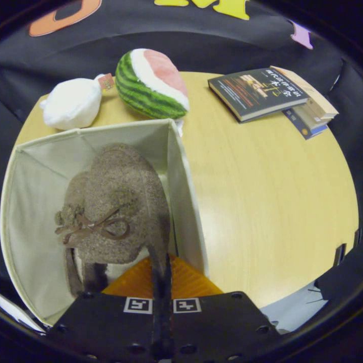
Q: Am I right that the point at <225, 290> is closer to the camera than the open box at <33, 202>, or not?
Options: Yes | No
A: No
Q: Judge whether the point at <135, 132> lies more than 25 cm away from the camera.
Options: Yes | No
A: No
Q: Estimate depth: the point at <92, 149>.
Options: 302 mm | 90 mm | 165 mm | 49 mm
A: 165 mm
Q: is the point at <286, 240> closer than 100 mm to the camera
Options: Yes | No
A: No
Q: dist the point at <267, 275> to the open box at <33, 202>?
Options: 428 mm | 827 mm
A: 428 mm
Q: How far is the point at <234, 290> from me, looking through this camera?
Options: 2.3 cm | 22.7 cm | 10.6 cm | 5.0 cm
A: 22.7 cm
